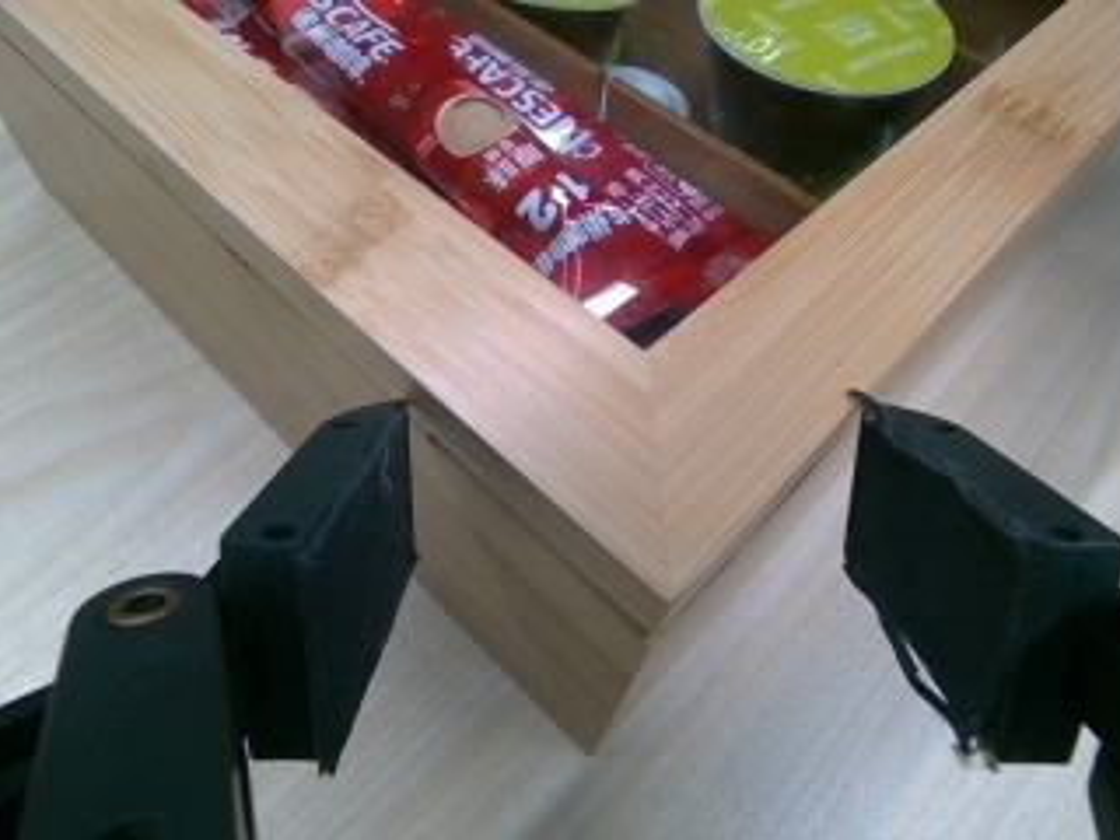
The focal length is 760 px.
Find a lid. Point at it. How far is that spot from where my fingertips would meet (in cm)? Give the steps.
Where the fingertips would meet: at (635, 470), depth ≈ 11.4 cm
Lid: at (852, 47), depth ≈ 15.1 cm
Ahead = object depth - fingertip depth = 15.1 - 11.4 = 3.7 cm
Right of the fingertips ≈ 4.7 cm
Down from the fingertips ≈ -8.2 cm
Straight-line distance = √(ahead² + right² + down²) = √(3.7² + 4.7² + (-8.2)²) = 10.1 cm
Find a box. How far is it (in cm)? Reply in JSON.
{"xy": [614, 453], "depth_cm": 9.0}
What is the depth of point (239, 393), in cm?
19.0
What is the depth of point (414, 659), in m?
0.16
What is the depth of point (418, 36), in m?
0.15
